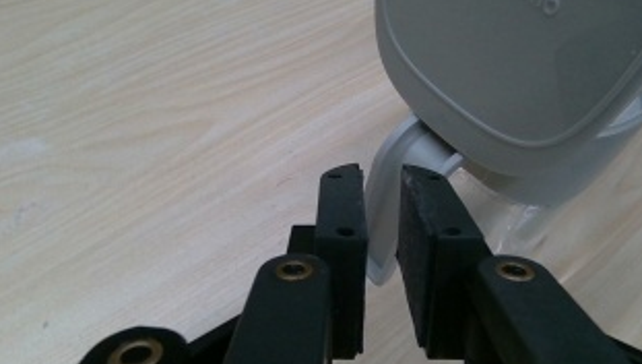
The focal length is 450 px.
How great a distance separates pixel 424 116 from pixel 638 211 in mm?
185

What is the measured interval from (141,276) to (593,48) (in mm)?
191

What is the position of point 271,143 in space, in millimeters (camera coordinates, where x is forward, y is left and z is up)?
(255, 27, 21)

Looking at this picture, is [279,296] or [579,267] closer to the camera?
[279,296]

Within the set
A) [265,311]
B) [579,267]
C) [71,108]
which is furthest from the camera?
[71,108]

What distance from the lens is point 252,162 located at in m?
0.247

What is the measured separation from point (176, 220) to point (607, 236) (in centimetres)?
22.5

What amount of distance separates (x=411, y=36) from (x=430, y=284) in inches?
3.10

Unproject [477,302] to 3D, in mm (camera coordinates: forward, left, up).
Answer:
(74, -27, -21)

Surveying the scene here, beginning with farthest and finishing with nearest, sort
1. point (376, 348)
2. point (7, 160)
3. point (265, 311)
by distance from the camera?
point (7, 160) > point (376, 348) > point (265, 311)

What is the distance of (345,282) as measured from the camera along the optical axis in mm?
82

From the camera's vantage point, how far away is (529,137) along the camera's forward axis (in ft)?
0.374

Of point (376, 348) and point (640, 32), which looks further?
point (376, 348)

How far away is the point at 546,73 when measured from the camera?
0.344 feet

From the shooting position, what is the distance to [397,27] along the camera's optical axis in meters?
0.133

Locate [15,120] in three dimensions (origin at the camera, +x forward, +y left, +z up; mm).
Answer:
(255, 165, 33)

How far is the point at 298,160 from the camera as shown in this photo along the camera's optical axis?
24.9 cm

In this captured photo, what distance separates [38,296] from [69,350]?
0.030 metres

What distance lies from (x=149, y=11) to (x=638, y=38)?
0.308m

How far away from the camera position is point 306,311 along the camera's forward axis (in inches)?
2.57

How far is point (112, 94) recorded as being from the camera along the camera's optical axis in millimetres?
271

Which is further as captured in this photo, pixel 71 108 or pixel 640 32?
pixel 71 108

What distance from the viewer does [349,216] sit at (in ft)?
0.295
